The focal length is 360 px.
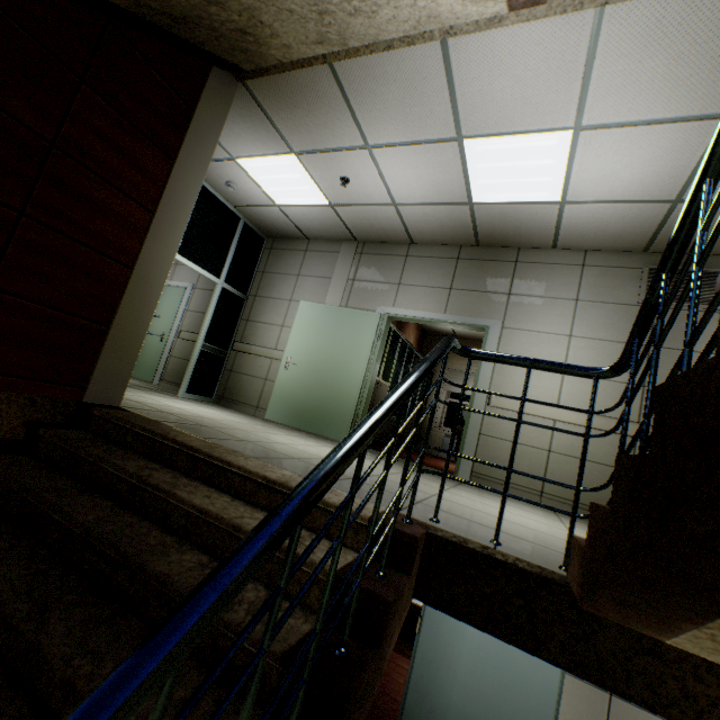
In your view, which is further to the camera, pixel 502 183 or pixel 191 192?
pixel 502 183

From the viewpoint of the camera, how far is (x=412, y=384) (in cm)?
135

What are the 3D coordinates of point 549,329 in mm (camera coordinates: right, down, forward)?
(2456, -401, 4664)

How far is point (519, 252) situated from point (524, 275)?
361 millimetres

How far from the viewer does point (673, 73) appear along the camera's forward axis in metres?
2.52

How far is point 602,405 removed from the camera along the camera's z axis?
13.9 ft

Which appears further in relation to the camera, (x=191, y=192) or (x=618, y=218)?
(x=618, y=218)

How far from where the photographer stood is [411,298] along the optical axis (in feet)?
18.1

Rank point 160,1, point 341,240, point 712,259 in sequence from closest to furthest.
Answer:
point 160,1, point 712,259, point 341,240

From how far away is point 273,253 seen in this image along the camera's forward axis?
684 centimetres

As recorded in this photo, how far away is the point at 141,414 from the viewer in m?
2.88

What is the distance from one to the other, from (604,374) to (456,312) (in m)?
3.50

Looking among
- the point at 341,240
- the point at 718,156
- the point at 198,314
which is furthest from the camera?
the point at 198,314

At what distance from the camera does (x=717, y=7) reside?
2129mm

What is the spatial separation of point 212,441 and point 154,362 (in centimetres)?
575

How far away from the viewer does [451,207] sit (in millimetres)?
4594

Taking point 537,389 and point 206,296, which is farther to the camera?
point 206,296

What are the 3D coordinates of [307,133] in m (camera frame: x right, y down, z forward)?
(-0.58, -2.52, 4.00)

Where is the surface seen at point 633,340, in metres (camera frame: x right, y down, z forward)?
(1.21, -0.09, 1.59)

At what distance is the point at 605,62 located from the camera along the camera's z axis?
2561mm

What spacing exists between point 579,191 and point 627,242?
1.14 m

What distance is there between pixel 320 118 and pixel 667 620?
14.6 feet

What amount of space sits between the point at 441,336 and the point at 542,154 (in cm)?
707
